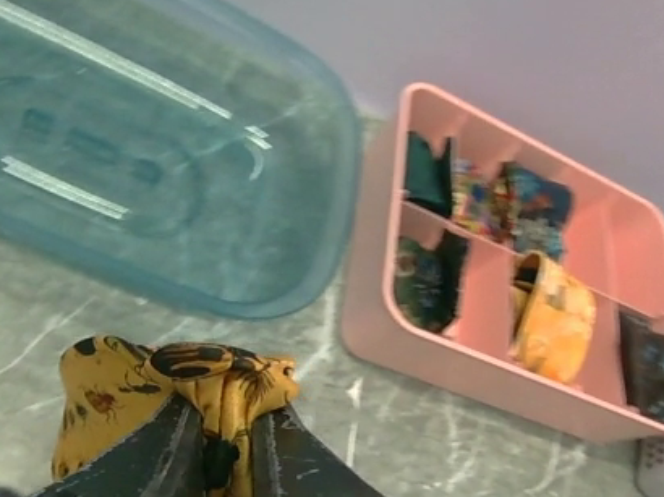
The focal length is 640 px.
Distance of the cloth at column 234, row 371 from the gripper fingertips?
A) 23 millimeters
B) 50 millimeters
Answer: A)
